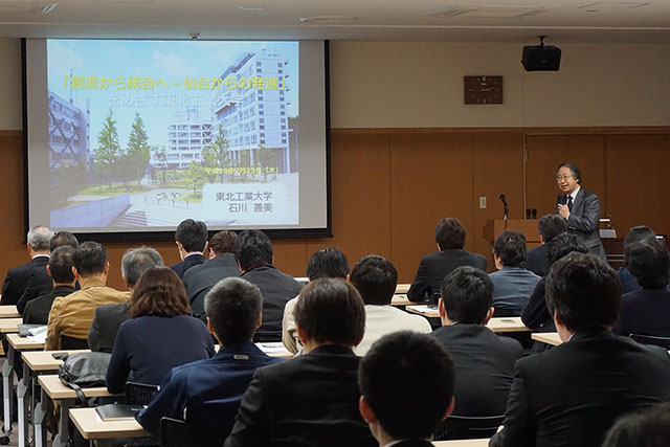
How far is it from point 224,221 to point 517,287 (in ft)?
17.5

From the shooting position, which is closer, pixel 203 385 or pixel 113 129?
pixel 203 385

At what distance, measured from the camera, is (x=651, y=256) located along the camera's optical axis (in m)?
4.41

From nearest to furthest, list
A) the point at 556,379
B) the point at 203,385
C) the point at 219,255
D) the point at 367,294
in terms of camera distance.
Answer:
1. the point at 556,379
2. the point at 203,385
3. the point at 367,294
4. the point at 219,255

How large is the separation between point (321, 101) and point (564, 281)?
841cm

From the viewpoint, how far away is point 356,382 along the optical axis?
2.47 metres

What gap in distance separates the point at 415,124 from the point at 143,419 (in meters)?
8.70

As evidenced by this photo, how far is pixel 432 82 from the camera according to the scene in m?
11.4

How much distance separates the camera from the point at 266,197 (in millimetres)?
10867

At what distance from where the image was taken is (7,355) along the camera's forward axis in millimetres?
5613

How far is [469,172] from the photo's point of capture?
457 inches

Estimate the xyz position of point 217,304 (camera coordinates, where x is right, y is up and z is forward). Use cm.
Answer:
(-40, -27, 309)

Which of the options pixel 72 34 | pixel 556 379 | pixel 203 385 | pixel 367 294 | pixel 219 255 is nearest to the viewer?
pixel 556 379

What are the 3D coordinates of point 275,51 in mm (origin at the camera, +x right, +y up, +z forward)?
(-694, 2015, 10742)

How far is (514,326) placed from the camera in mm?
5488

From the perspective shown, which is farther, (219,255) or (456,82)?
(456,82)

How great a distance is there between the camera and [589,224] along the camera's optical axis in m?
8.43

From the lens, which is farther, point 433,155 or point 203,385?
point 433,155

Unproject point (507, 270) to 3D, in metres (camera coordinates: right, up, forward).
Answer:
(1.15, -0.31, 6.11)

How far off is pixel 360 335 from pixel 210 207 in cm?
827

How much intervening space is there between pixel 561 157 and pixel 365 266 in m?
8.08

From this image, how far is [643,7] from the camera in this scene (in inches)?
355

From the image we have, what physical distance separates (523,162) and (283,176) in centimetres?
315
